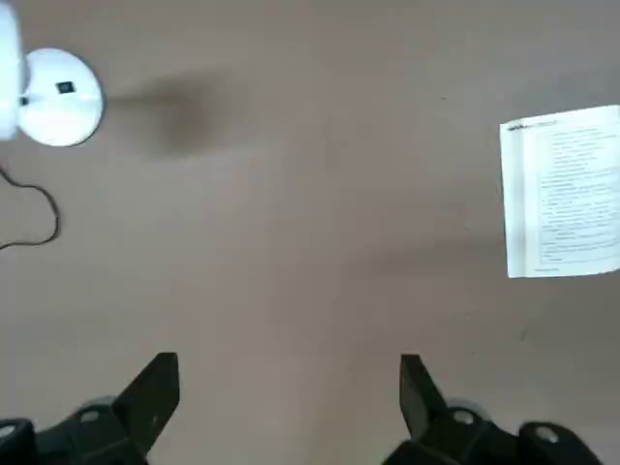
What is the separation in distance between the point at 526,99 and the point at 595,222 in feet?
0.677

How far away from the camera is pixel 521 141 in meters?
0.545

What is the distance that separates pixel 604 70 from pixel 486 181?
0.737ft

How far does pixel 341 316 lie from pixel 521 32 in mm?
499

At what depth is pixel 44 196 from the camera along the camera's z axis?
1.943 feet

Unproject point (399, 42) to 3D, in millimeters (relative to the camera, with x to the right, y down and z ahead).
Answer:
(127, -284, 541)

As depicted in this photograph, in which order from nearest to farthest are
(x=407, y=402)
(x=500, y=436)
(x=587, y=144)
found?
(x=500, y=436)
(x=407, y=402)
(x=587, y=144)

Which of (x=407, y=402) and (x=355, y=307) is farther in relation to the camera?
(x=355, y=307)

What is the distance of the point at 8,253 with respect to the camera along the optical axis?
2.000ft

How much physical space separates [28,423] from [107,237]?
568mm

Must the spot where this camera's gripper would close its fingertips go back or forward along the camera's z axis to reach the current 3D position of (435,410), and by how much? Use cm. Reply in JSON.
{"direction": "back", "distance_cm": 5.1}

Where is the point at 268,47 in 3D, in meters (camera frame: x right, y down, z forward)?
(-0.063, -0.278, 0.547)

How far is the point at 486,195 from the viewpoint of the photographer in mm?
575

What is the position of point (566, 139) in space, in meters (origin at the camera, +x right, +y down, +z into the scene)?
(0.359, -0.138, 0.524)

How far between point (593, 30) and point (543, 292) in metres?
0.389

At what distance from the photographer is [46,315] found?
2.054ft

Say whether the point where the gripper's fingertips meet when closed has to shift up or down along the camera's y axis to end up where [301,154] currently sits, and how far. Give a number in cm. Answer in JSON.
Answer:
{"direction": "up", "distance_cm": 17.7}

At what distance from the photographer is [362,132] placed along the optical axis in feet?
1.848

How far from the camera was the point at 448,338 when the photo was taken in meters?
0.613

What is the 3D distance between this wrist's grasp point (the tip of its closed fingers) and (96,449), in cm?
8.6

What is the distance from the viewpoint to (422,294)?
60.2 centimetres

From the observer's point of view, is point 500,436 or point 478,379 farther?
point 478,379

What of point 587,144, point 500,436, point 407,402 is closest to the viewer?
point 500,436

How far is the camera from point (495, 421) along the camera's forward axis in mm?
635

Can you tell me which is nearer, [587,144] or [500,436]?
[500,436]

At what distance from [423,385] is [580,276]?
2.027 ft

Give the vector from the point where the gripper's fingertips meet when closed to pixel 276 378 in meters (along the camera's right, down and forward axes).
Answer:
(-0.051, 0.187, 0.477)
